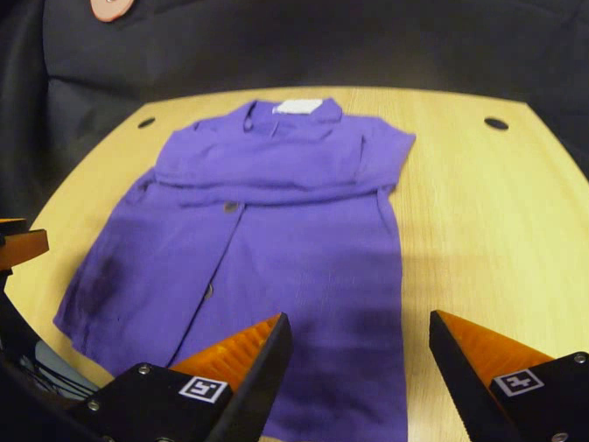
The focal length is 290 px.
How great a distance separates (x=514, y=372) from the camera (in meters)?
0.060

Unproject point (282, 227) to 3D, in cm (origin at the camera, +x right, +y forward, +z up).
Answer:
(-1.4, 31.4, -0.8)

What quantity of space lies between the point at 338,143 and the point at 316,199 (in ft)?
0.495

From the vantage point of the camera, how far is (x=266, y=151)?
0.410 m

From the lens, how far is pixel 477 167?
0.352m

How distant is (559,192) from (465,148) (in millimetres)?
186

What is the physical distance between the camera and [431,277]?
253mm

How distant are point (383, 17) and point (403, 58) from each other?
0.388 feet

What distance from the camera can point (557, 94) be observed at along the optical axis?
1.249 feet

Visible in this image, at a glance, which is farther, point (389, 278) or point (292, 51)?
point (292, 51)

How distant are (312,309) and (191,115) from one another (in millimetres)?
603

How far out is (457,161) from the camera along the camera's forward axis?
0.368 meters

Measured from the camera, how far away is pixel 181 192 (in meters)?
0.370

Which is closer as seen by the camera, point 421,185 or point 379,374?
point 379,374

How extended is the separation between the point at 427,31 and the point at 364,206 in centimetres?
44.2

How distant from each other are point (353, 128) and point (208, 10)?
453 millimetres

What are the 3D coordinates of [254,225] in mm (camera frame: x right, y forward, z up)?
(-46, 318, -6)

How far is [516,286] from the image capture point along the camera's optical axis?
0.219 metres

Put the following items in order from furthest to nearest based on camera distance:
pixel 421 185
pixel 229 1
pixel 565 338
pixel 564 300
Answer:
pixel 229 1, pixel 421 185, pixel 564 300, pixel 565 338

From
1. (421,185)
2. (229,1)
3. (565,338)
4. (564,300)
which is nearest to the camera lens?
(565,338)

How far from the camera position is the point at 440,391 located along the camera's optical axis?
6.87 inches

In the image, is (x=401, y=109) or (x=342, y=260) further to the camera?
(x=401, y=109)

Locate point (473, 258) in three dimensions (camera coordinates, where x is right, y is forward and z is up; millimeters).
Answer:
(189, 254, -50)
